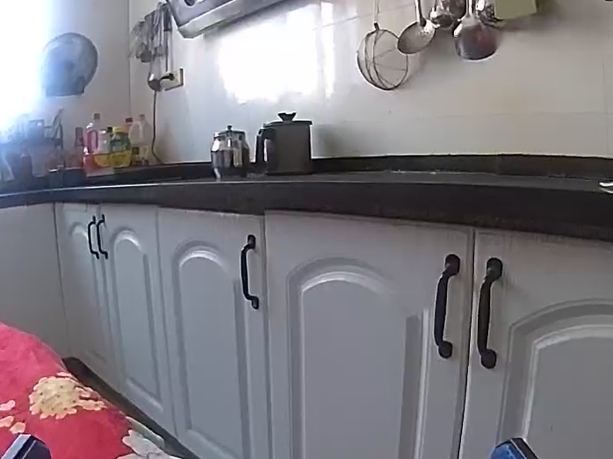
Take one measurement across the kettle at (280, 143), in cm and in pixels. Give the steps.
True size ≈ 15.4 cm
Edges: (256, 143), (310, 143)
Apparent size = 310 - 256 = 54 px
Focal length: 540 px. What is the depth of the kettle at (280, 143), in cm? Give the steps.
Depth = focal length · true size / apparent size = 540 · 15.4 / 54 = 154.0 cm
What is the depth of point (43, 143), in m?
2.149
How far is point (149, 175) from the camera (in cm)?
150.2
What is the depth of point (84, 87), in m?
2.311
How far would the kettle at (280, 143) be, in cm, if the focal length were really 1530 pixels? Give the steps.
Depth = focal length · true size / apparent size = 1530 · 15.4 / 54 = 436.3 cm
